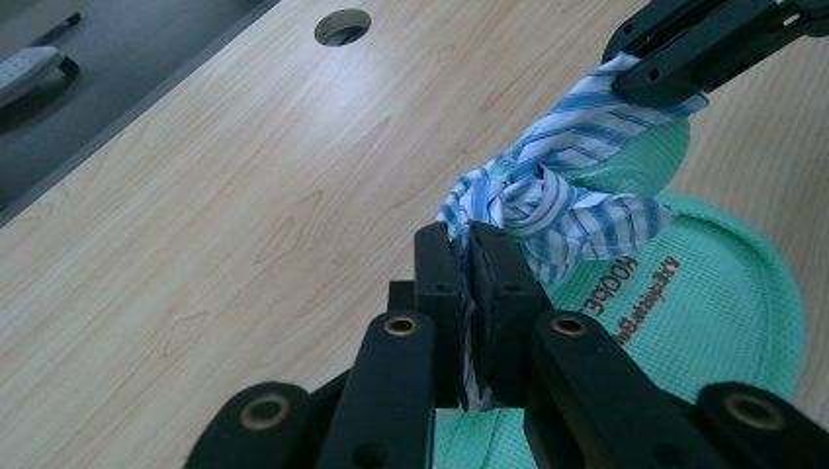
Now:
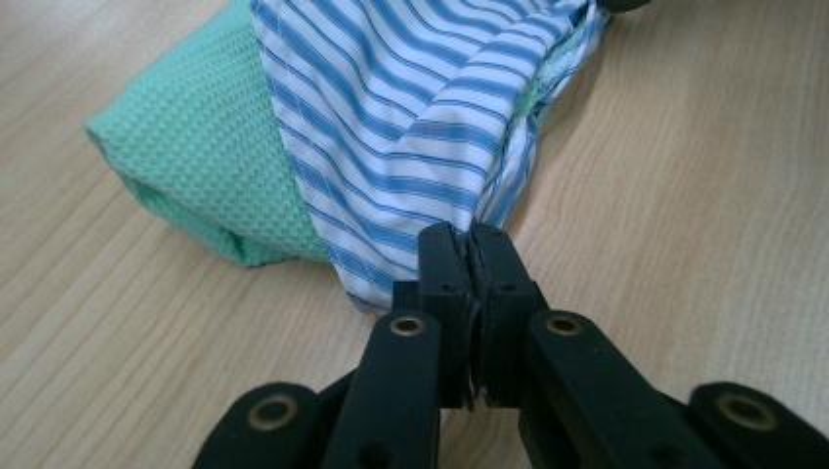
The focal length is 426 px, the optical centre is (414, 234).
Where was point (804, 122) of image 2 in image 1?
out of view
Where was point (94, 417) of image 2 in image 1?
out of view
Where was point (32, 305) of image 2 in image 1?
out of view
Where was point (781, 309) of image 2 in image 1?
out of view
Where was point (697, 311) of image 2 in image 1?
out of view
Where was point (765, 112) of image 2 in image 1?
out of view
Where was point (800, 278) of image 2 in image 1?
out of view
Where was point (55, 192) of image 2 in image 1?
hidden
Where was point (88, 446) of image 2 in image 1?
out of view
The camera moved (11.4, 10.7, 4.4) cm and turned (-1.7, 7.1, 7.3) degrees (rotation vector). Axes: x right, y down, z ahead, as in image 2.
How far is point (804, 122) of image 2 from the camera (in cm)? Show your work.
In image 1: out of view, so can't triangulate
Depth by eye ≈ 12.9 cm
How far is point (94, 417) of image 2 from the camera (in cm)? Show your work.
In image 1: out of view, so can't triangulate
Depth by eye ≈ 11.3 cm
